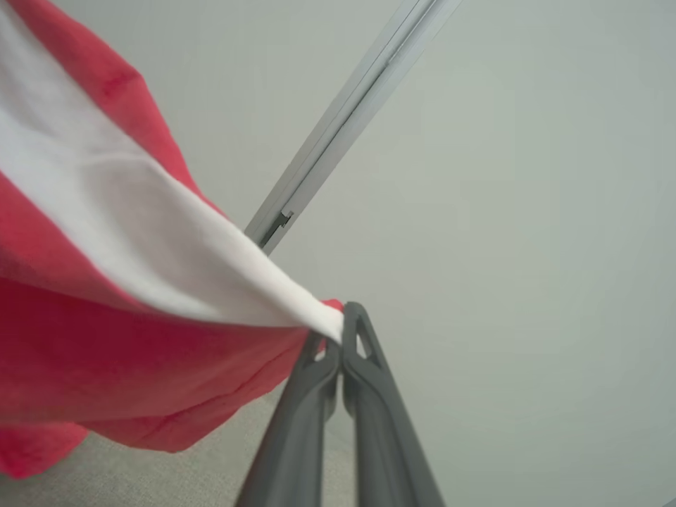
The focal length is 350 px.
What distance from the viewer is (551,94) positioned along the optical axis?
55.3cm

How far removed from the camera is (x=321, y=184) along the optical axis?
24.91 inches

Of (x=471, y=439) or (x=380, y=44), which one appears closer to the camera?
(x=380, y=44)

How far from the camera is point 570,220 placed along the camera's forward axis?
0.583 m

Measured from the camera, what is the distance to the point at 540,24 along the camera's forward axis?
0.539 meters

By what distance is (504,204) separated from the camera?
59.4 centimetres

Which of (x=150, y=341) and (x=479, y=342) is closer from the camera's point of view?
(x=150, y=341)

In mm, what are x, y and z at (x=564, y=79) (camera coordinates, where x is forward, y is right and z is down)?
(547, 347, -267)

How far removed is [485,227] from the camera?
0.605 m

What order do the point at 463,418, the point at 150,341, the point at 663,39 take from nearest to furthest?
the point at 150,341
the point at 663,39
the point at 463,418

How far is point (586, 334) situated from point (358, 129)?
544mm

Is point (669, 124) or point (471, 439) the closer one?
point (669, 124)

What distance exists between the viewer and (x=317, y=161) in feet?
2.071

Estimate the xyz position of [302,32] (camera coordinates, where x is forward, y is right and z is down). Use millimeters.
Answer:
(589, -58, -359)

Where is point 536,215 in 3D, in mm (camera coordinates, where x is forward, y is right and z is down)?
(589, 333, -63)

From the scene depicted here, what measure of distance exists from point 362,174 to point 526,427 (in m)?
0.587

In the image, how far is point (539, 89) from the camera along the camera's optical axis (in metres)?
0.555

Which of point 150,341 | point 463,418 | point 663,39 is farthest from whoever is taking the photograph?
point 463,418

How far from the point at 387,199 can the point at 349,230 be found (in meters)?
0.087

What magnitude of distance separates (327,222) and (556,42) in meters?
0.450

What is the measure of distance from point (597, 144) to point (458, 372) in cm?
45.2

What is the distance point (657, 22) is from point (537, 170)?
26.0cm

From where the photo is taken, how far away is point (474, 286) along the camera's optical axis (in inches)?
24.65
